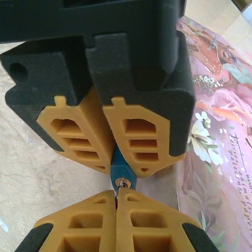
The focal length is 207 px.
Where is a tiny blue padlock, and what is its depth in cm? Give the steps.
Location: (121, 170)
Endpoints: (110, 175), (131, 170)
Apparent size = √((131 − 110)² + (175 − 170)²) = 22 px
Real size ≈ 1.0 cm
Depth = focal length × real size ÷ apparent size = 207 × 1.0 ÷ 22 = 9.4 cm
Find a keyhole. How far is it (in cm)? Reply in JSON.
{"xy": [123, 181], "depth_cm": 9.7}
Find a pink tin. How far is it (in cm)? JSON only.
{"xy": [233, 121], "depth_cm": 16.4}
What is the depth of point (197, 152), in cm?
13.6
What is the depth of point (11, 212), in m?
0.158
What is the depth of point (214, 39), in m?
0.210
